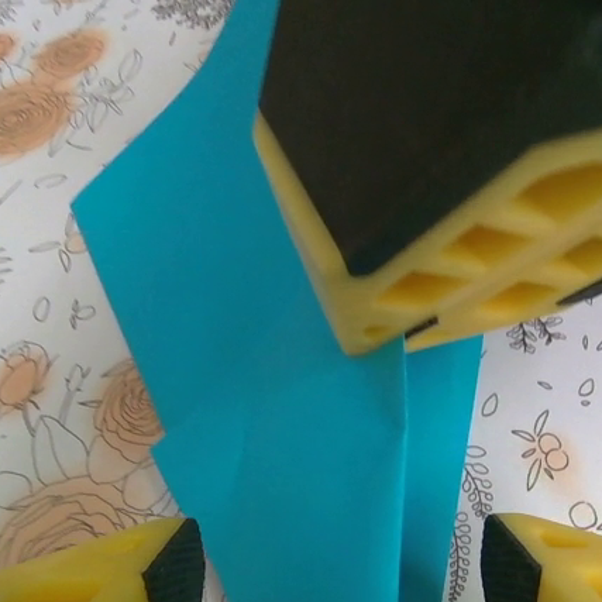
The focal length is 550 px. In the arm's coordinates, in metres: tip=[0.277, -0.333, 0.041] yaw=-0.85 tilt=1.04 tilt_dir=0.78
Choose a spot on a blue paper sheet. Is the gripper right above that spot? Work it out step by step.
Blue paper sheet: at (315, 464)
Where the gripper would land: (344, 549)
Offset right in the picture ≈ -0.005 m
Offset up in the picture ≈ 0.015 m
Picture right, in the arm's axes = (cos(yaw), sin(yaw)) = (cos(-0.85), sin(-0.85)) = (0.660, -0.751)
Picture up, in the arm's axes = (-sin(yaw), cos(yaw)) = (0.751, 0.660)
Move = offset right × picture right + offset up × picture up = -0.005 × (0.660, -0.751) + 0.015 × (0.751, 0.660) = (0.008, 0.014) m
New position = tip + move = (0.277, -0.333) + (0.008, 0.014) = (0.285, -0.319) m
Length of the move = √(0.008² + 0.014²) = 0.016 m
Lined up (within 0.02 m)? 0.016 < 0.02, so yes
